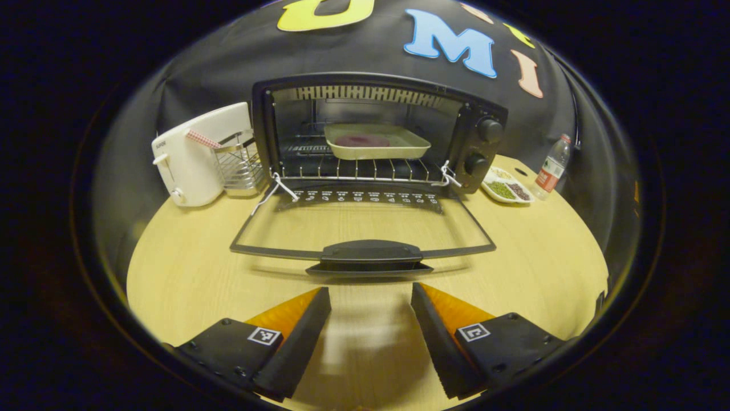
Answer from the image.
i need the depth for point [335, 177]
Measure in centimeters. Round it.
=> 26 cm
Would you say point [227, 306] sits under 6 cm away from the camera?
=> no
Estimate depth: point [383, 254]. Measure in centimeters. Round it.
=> 15 cm
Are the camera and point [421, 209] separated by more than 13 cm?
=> yes
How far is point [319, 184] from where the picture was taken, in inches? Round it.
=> 10 in
